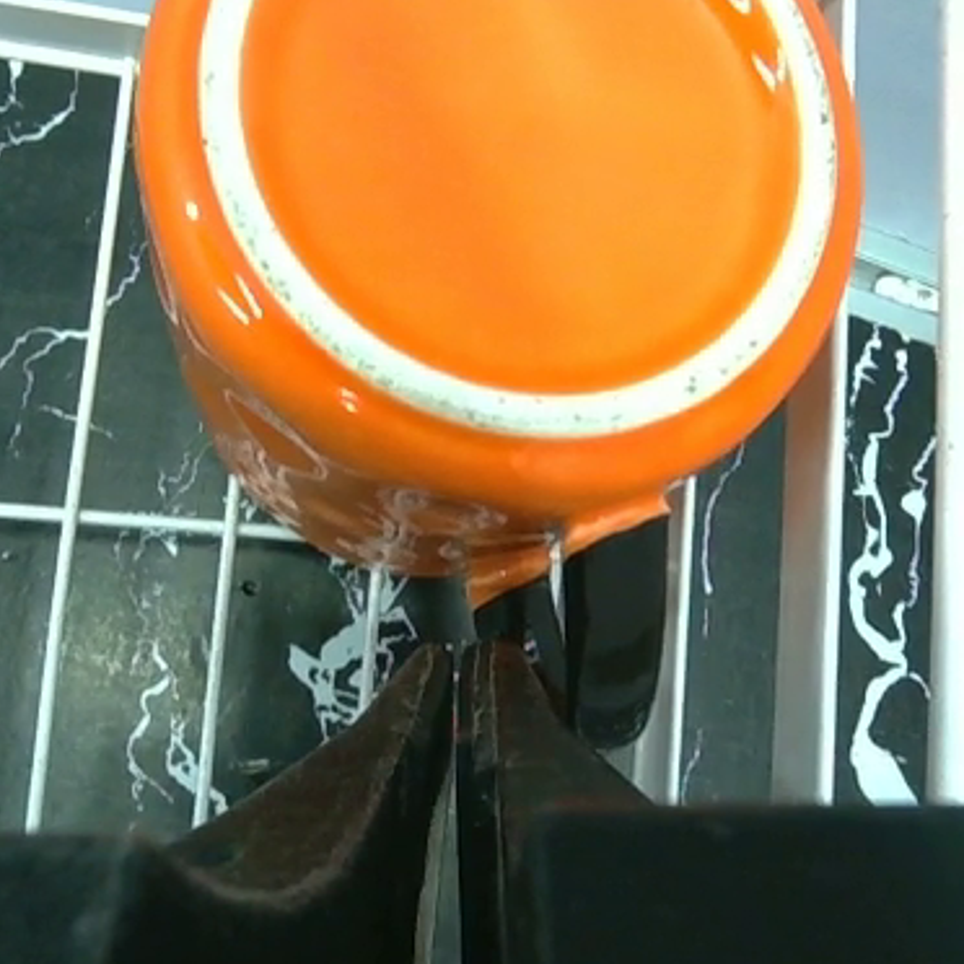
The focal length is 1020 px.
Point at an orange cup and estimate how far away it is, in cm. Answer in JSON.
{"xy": [498, 185], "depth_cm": 9.8}
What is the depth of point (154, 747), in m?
0.22
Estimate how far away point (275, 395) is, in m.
0.09
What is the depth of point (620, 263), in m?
0.10
